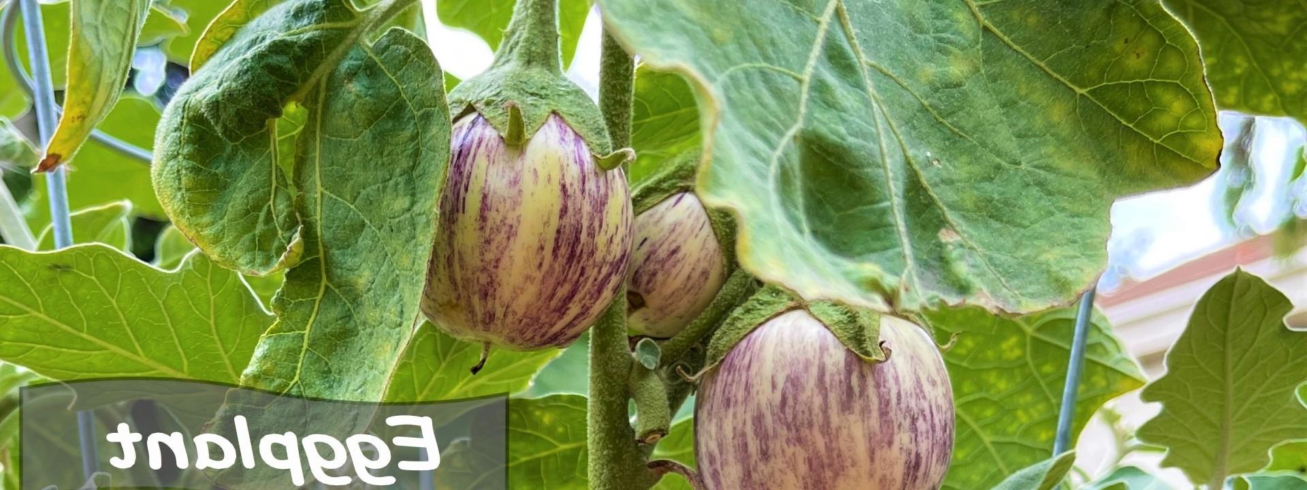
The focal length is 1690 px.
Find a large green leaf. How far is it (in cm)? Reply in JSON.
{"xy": [355, 212], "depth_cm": 64.6}
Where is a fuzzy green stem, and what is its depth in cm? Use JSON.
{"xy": [616, 90], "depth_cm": 70.9}
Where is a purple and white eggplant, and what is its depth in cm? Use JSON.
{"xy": [527, 238], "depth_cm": 63.2}
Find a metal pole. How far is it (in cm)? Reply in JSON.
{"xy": [1075, 373], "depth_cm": 84.3}
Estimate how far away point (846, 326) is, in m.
0.658
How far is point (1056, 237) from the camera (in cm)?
59.4
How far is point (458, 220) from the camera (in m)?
0.635
